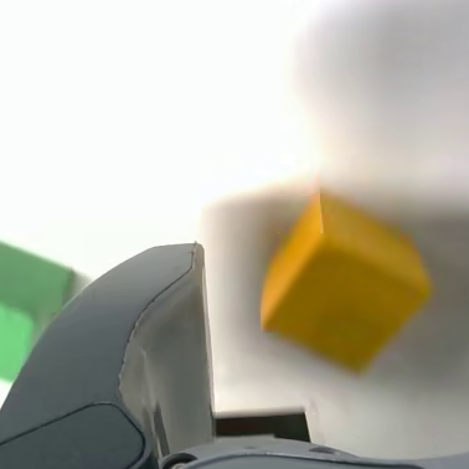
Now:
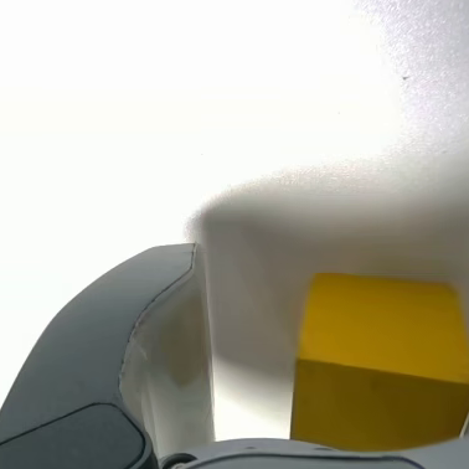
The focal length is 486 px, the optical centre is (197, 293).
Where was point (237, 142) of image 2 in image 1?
[295, 61]
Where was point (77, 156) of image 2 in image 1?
[145, 18]
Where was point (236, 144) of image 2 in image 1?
[293, 63]
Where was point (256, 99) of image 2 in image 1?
[325, 32]
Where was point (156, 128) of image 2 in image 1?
[233, 22]
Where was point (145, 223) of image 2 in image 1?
[180, 105]
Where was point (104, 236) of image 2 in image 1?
[134, 103]
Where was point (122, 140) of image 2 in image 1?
[196, 20]
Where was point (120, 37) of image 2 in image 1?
out of view
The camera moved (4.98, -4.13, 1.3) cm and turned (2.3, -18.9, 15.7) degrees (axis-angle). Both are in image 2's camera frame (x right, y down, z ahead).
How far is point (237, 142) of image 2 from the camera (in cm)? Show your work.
Same point in image 1: (295, 61)
Lens distortion: small
Corrected for the turn = (295, 61) rotated by (-2.3, 18.9, -15.7) degrees = (400, 19)
Disparity in x = 400 − 237 = 163 px
Pixels from centre = 400 − 197 = 203 px
Depth = (focal length × move right − pixels from centre × move ahead) ÷ disparity = (486 × 4.98 − 203 × 1.3) ÷ 163 = (2420.28 − 263.9) ÷ 163 = 2156.38 ÷ 163 = 13.2 cm
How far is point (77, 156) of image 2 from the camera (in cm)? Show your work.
Same point in image 1: (145, 18)
Lens distortion: small
Corrected for the turn = (145, 18) rotated by (-2.3, 18.9, -15.7) degrees = (235, 46)
Disparity in x = 235 − 77 = 158 px
Pixels from centre = 235 − 197 = 38 px
Depth = (focal length × move right − pixels from centre × move ahead) ÷ disparity = (486 × 4.98 − 38 × 1.3) ÷ 158 = (2420.28 − 49.4) ÷ 158 = 2370.88 ÷ 158 = 15.0 cm
